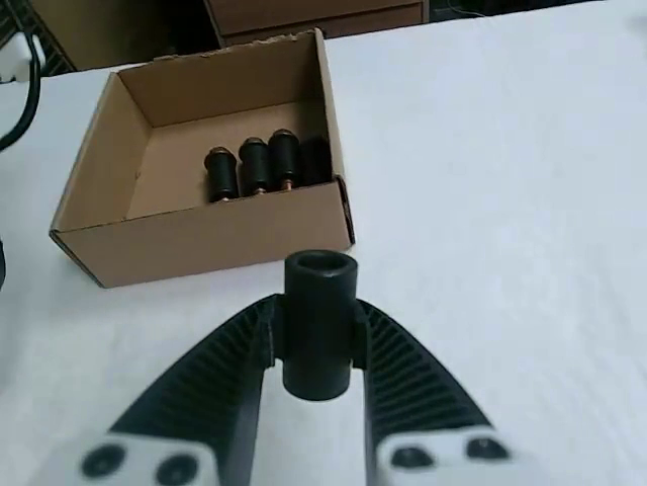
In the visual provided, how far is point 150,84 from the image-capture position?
32.1cm

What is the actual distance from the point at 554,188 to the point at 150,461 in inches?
9.56

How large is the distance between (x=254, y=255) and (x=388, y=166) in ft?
0.33

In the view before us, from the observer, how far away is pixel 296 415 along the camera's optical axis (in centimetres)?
19.9

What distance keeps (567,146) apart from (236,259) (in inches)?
7.91

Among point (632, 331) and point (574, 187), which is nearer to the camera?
point (632, 331)

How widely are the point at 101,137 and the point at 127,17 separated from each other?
96.1cm

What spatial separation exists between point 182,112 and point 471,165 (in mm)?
209

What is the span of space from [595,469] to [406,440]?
134 millimetres

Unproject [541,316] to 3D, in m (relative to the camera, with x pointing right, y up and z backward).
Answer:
(0.100, -0.035, -0.207)

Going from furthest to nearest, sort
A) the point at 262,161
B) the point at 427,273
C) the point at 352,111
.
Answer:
the point at 352,111
the point at 262,161
the point at 427,273

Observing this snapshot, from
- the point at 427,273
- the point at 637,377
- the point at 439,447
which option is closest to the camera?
the point at 439,447

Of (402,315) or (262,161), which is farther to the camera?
(262,161)

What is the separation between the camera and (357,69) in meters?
0.35

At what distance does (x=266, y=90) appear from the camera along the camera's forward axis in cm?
32.9

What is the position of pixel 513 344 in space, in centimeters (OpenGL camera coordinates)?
(8.5, -4.7, -20.2)

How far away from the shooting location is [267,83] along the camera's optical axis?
1.068ft

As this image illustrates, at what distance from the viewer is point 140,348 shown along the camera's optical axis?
233 mm

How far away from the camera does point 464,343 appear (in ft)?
0.68

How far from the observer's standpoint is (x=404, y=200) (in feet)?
0.86

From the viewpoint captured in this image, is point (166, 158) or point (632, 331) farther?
point (166, 158)

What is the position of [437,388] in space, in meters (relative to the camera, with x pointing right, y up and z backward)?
(0.025, -0.031, -0.096)

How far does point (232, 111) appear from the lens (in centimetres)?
34.1
